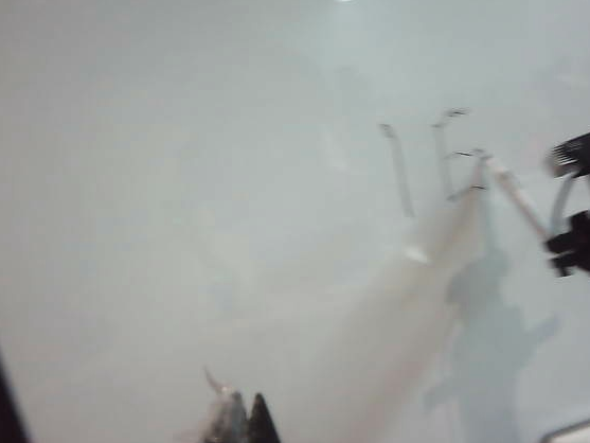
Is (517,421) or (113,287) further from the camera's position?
(517,421)

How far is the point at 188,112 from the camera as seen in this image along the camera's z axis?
0.524m

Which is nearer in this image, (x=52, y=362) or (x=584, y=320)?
(x=52, y=362)

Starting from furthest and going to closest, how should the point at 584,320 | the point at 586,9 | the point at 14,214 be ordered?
the point at 584,320 → the point at 586,9 → the point at 14,214

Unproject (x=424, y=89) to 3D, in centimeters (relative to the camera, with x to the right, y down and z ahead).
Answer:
(15.1, -15.4, 56.3)

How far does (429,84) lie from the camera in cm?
56.2

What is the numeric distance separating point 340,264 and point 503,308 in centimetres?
22.8

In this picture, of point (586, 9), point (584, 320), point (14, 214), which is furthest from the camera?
point (584, 320)

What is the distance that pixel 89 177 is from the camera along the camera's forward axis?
52.2 cm

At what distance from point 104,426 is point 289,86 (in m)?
0.453

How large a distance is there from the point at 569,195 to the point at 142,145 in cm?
52.5

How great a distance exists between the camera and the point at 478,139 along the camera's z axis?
0.585 m

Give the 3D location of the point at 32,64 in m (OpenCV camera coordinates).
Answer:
(-0.271, -0.162, 0.496)

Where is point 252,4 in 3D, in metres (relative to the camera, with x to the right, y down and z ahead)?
(-0.045, -0.231, 0.512)

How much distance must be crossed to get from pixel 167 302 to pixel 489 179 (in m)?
0.415

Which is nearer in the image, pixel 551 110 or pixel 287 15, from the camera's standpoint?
pixel 287 15

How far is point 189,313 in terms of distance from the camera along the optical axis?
0.564 metres

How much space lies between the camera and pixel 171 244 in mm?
547

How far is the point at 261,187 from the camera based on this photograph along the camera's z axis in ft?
1.808

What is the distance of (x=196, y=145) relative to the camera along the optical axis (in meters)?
0.532

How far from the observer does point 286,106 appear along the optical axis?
0.540 metres

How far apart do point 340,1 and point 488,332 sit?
17.60 inches

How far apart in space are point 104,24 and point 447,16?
1.236 feet
